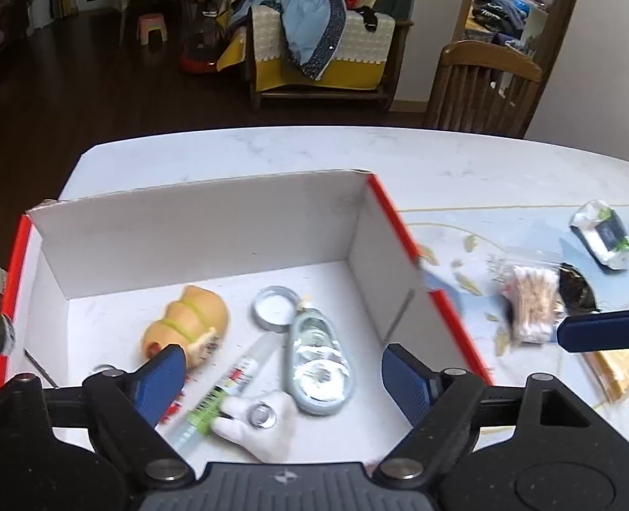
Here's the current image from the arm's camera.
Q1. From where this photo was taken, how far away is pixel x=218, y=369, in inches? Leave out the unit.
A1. 12.0

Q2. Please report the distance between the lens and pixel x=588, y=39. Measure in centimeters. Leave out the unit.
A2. 90.3

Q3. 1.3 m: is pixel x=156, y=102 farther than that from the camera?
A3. Yes.

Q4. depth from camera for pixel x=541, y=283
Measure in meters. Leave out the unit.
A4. 0.369

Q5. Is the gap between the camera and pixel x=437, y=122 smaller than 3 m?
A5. Yes.

